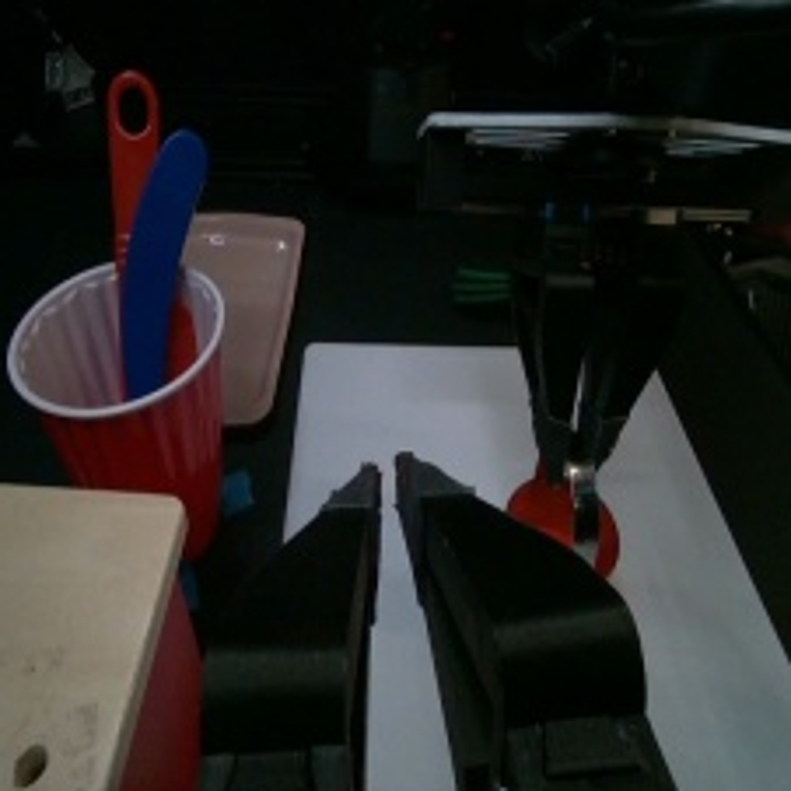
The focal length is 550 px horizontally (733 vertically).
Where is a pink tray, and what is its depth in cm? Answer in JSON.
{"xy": [253, 260], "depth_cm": 48.2}
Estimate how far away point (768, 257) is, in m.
0.828
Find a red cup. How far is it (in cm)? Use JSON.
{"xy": [64, 358], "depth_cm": 27.3}
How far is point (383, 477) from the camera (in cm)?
34.6
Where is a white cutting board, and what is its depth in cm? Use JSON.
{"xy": [733, 726], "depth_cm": 26.2}
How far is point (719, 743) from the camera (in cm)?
25.7
